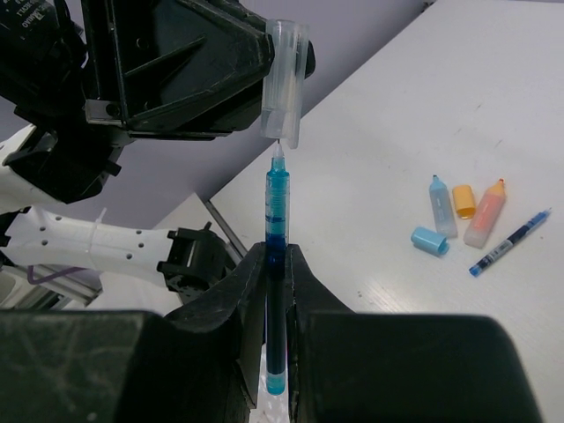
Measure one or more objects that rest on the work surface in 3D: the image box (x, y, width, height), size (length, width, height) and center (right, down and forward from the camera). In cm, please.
blue cap: [411, 226, 38, 30]; [4.2, 2.6, 1.7]; [19.0, 4.0, 44.0] cm
orange cap: [452, 185, 24, 34]; [4.3, 2.4, 1.7]; [24.1, -1.1, 44.8] cm

